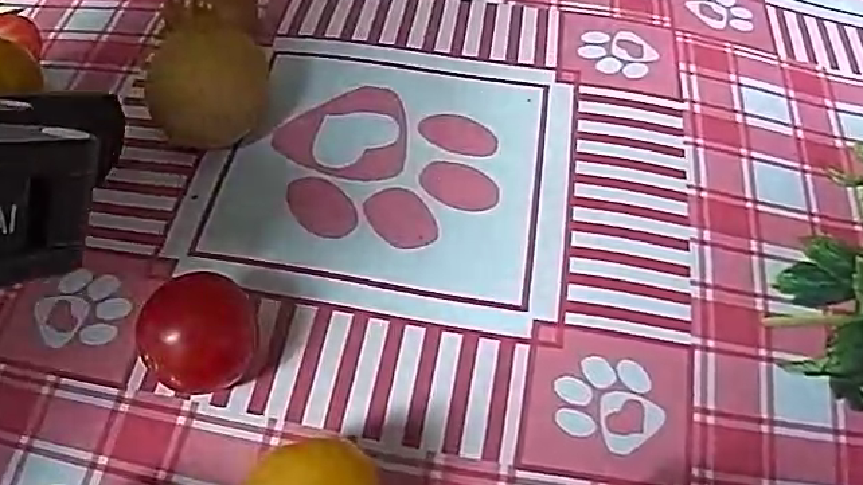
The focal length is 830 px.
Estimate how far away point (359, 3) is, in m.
0.200
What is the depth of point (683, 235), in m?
0.154
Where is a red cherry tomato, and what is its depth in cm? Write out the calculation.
Location: (198, 332)
Opposite edges: (135, 348), (259, 323)
Span in pixels = √((259 − 135)² + (348 − 323)²) = 126 px
Physical span ≈ 2.0 cm
Distance = focal length × physical span ÷ span in pixels = 830 × 2.0 ÷ 126 = 13.2 cm
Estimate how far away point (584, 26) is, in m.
0.191
